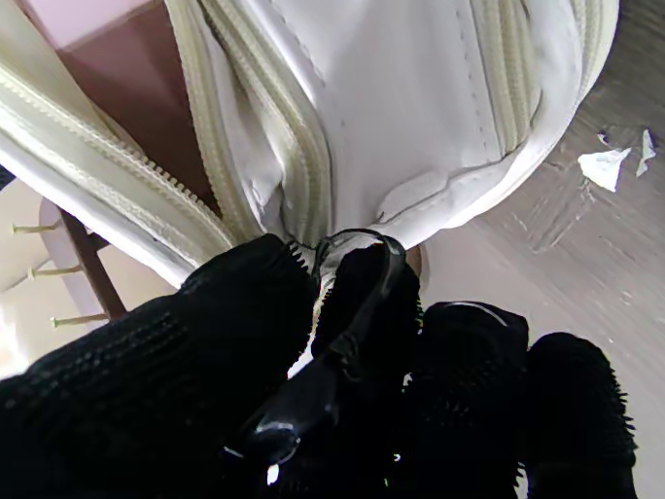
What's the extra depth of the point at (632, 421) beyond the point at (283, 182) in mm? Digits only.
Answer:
87
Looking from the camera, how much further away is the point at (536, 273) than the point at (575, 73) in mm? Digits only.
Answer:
83
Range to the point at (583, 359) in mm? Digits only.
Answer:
100
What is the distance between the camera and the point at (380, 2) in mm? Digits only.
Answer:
104
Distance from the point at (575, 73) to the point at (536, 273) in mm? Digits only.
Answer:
98
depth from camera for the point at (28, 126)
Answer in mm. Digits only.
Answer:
93
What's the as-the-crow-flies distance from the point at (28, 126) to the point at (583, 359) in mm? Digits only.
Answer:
109
